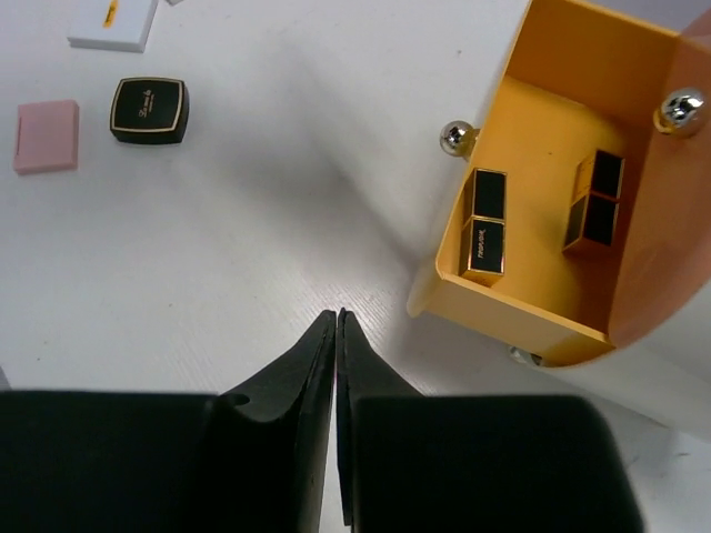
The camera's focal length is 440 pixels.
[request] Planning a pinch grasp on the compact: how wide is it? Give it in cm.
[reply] 7.0 cm
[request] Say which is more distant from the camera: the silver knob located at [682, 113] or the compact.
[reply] the compact
